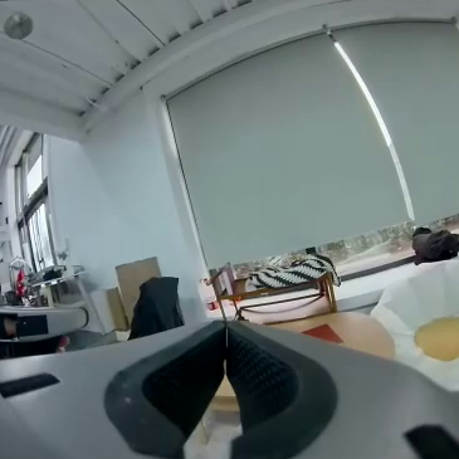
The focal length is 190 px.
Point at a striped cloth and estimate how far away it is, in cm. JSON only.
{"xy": [311, 267], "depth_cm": 94.9}
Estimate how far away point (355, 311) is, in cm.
112.5
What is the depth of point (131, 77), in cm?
152.9
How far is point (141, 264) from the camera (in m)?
1.727
